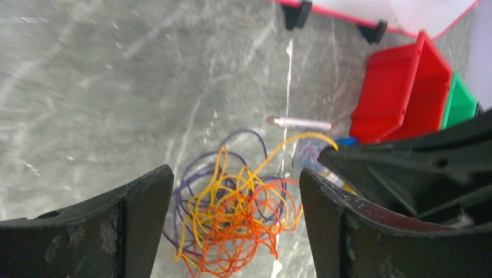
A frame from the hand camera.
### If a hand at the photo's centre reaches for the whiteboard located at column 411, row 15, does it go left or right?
Right.

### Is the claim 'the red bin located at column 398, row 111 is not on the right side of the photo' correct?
No.

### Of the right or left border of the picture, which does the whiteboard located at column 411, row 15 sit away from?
Left.

